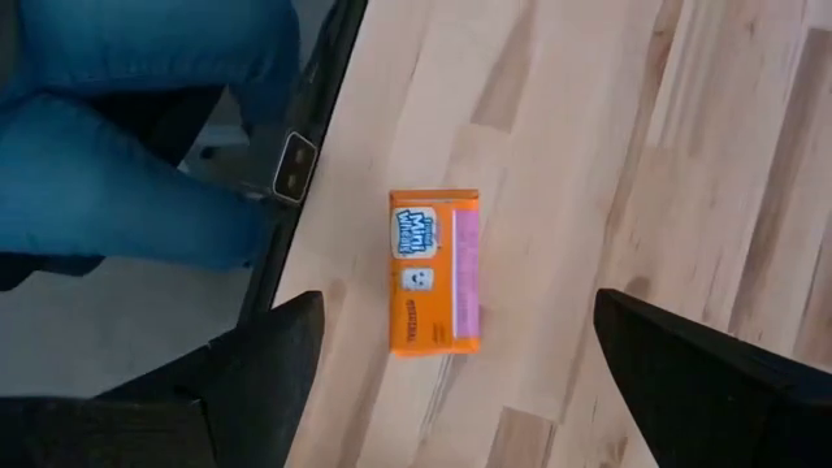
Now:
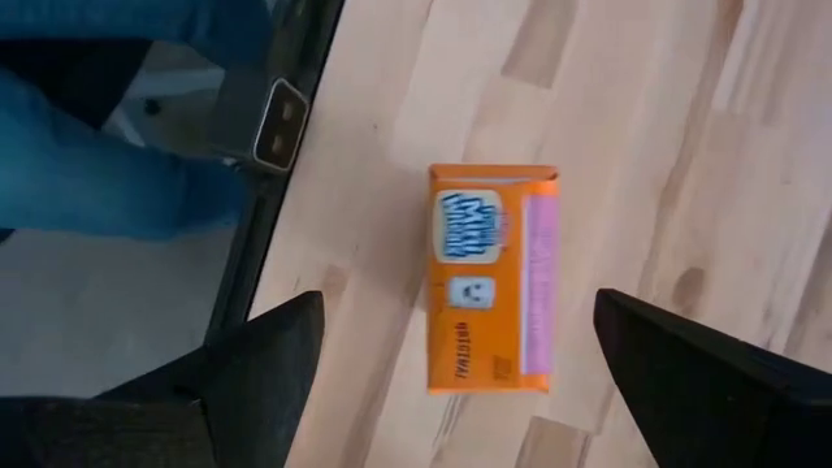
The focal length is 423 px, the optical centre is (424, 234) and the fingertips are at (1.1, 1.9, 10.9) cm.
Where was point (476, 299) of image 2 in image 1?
[420, 283]
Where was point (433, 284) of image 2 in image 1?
[391, 273]
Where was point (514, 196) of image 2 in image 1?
[445, 211]
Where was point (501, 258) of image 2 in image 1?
[437, 254]
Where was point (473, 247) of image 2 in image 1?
[418, 247]
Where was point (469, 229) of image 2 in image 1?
[415, 234]
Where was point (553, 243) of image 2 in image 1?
[476, 243]
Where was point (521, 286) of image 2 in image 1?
[452, 274]
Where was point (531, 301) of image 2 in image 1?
[459, 284]
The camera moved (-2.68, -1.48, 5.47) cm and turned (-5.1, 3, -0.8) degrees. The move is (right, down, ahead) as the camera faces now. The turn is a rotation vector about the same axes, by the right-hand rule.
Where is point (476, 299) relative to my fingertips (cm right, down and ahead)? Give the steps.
In image 1: (420, 283)
Lens distortion: small
With the camera's turn undone = (420, 283) rotated by (5.1, -3, 0.8) degrees = (397, 245)
Shift in x = 397 - 476 = -79 px
Pixels from centre = 397 - 424 = -27 px
Depth = (focal length × move right - pixels from centre × move ahead) / shift = (423 × (-2.68) - (-27) × 5.47) / (-79) = (-1133.64 - (-147.69)) / (-79) = -985.95 / (-79) = 12.5 cm
Right of the camera = (x - centre x) × depth / focal length = (476 - 424) × 12.5 / 423 = 1.5 cm
Down from the camera = (y - centre y) × depth / focal length = (299 - 234) × 12.5 / 423 = 1.9 cm
Offset = (right, down, depth) - fingertips = (1.5, 1.9, 12.5) - (1.1, 1.9, 10.9) = (0.4, 0.0, 1.6) cm
Between the fingers? maybe
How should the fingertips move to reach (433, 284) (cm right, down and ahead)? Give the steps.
In image 1: (391, 273)
Lens distortion: small
With the camera's turn undone = (391, 273) rotated by (5.1, -3, 0.8) degrees = (368, 235)
Shift in x = 368 - 433 = -65 px
Pixels from centre = 368 - 424 = -56 px
Depth = (focal length × move right - pixels from centre × move ahead) / shift = (423 × (-2.68) - (-56) × 5.47) / (-65) = (-1133.64 - (-306.32)) / (-65) = -827.32 / (-65) = 12.7 cm
Right of the camera = (x - centre x) × depth / focal length = (433 - 424) × 12.7 / 423 = 0.3 cm
Down from the camera = (y - centre y) × depth / focal length = (284 - 234) × 12.7 / 423 = 1.5 cm
Offset = (right, down, depth) - fingertips = (0.3, 1.5, 12.7) - (1.1, 1.9, 10.9) = (-0.8, -0.4, 1.8) cm
Between the fingers? no
